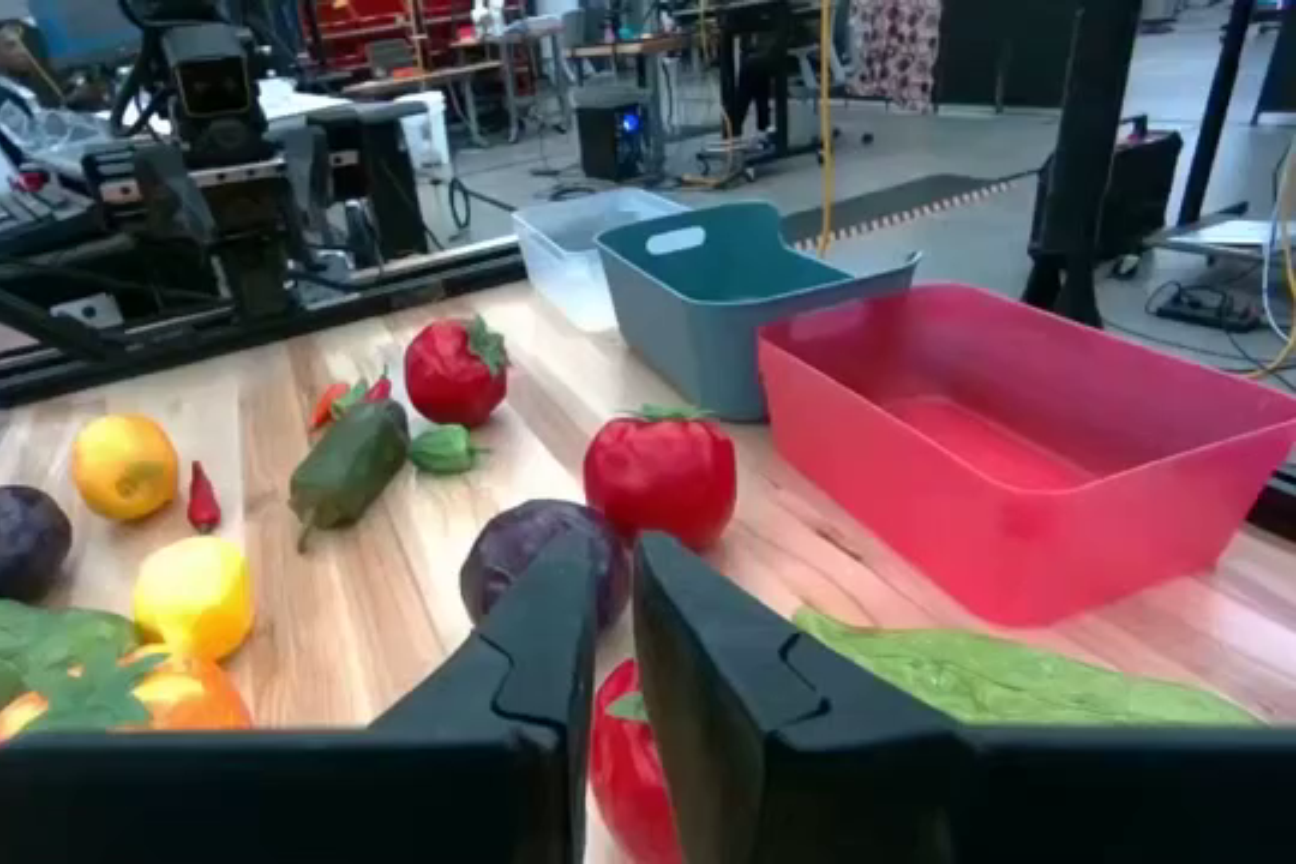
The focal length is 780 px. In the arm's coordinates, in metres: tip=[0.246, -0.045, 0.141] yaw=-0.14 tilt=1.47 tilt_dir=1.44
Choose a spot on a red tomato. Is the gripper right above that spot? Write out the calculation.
Red tomato: at (630, 745)
Where the gripper would land: below the image
Error right in the image ≈ -0.001 m
Error up in the image ≈ 0.056 m
Image right, in the arm's axes = (cos(yaw), sin(yaw)) = (cos(-0.14), sin(-0.14)) = (0.990, -0.140)
Image up, in the arm's axes = (-sin(yaw), cos(yaw)) = (0.140, 0.990)
Move = error right · image right + error up · image up = -0.001 · (0.990, -0.140) + 0.056 · (0.140, 0.990) = (0.007, 0.056) m
New position = tip + move = (0.246, -0.045) + (0.007, 0.056) = (0.253, 0.011) m
Length of the move = √(0.007² + 0.056²) = 0.056 m
Lined up (within 0.02 m)? 0.056 ≥ 0.02, so no
